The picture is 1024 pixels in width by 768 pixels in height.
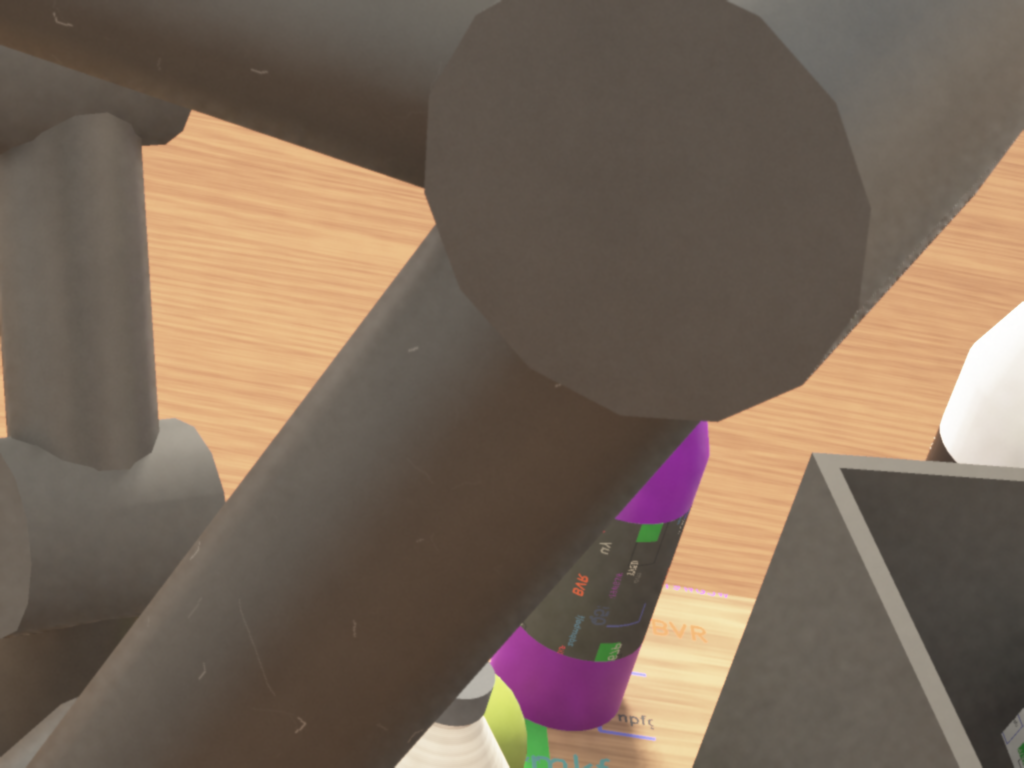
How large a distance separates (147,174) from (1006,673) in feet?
6.096

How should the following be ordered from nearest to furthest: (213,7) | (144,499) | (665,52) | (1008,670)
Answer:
1. (665,52)
2. (213,7)
3. (144,499)
4. (1008,670)

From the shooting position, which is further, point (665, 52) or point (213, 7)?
point (213, 7)

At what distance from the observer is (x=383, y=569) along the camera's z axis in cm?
74.9

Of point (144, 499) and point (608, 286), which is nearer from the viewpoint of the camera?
point (608, 286)

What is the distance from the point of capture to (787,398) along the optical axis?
2947 mm

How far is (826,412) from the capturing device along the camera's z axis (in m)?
2.945

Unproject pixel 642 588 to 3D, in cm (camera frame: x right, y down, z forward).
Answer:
(5.5, 8.5, 129.9)

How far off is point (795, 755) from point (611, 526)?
162 mm

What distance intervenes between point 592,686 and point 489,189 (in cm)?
67.9

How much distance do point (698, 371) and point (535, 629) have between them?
2.170 ft

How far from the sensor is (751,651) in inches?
47.07

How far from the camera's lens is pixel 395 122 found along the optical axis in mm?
697

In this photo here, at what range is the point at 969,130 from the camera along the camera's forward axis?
68.2 cm

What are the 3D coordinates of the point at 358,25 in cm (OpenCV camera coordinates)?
(-3.4, -8.0, 69.1)

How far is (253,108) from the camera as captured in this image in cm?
72.1

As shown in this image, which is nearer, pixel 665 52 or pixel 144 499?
pixel 665 52

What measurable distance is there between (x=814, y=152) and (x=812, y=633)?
0.535 meters

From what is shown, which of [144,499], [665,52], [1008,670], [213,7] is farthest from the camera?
[1008,670]

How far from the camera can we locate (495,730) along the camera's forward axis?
4.030 feet

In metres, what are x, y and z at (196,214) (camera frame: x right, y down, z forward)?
(-0.299, -0.161, 2.949)

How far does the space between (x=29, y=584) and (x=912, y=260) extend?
0.481 metres

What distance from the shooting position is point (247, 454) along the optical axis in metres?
2.659
